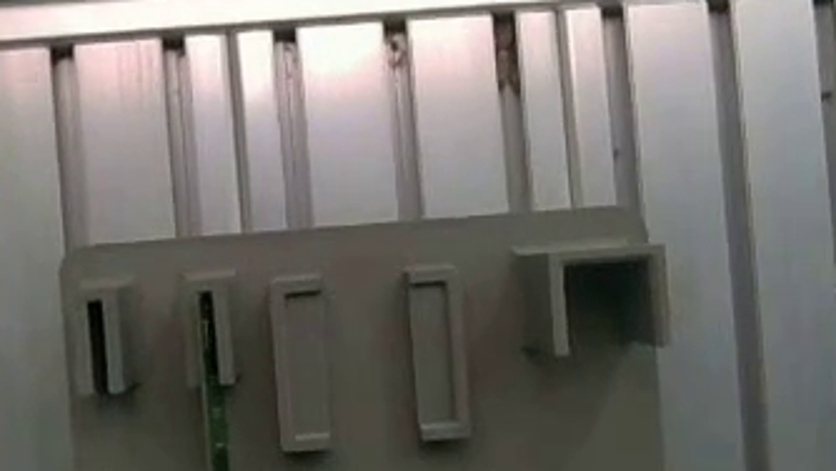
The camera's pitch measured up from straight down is 7°.
